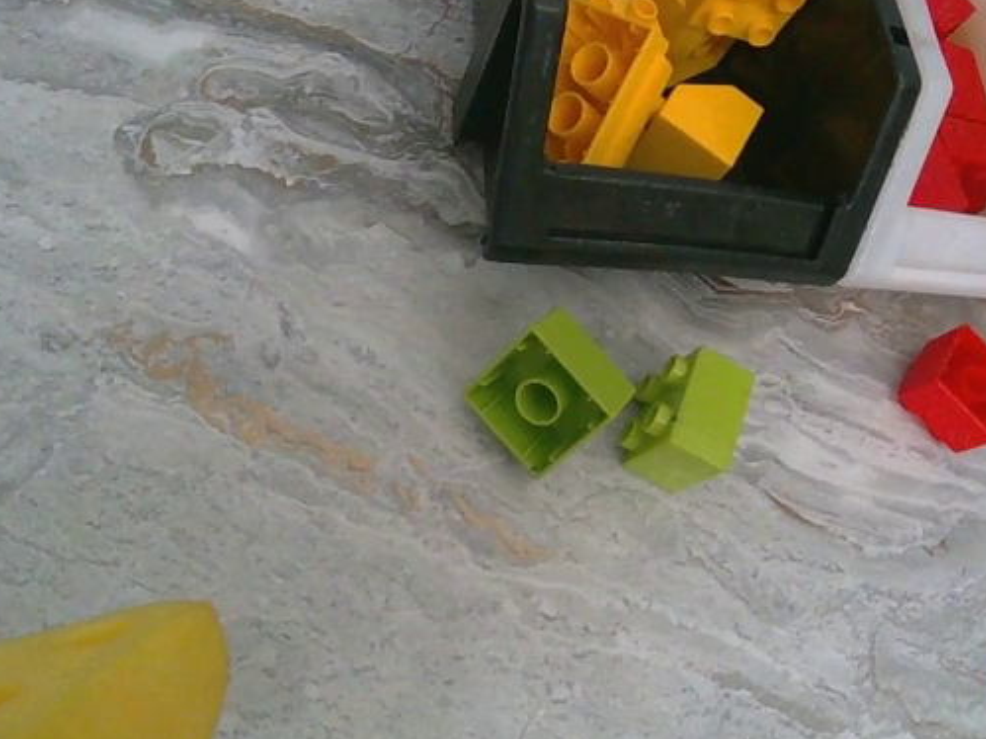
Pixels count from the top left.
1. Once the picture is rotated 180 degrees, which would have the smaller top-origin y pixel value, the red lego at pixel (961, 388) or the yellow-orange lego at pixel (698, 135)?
the red lego
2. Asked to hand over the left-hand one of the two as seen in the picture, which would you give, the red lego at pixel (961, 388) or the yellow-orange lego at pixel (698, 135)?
the yellow-orange lego
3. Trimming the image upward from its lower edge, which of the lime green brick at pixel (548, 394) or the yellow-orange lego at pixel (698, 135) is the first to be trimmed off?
the lime green brick
